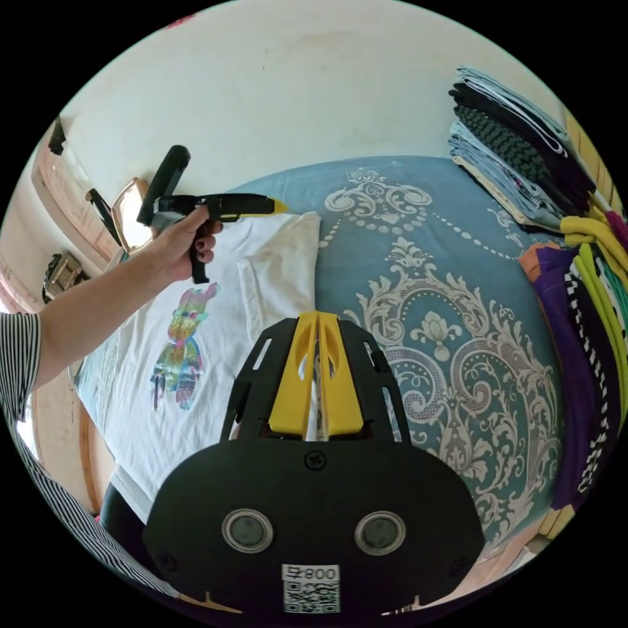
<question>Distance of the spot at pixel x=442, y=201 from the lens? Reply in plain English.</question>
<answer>Close to 0.283 m.</answer>
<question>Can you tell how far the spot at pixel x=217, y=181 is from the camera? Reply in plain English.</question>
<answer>Roughly 0.560 m from the viewpoint.</answer>
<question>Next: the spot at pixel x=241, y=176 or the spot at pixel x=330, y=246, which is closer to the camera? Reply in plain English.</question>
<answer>It's the spot at pixel x=330, y=246.</answer>
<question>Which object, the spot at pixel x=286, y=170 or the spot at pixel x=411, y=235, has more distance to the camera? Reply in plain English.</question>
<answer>The spot at pixel x=286, y=170 is more distant.</answer>
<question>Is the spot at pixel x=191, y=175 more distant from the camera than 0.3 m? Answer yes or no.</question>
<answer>yes</answer>
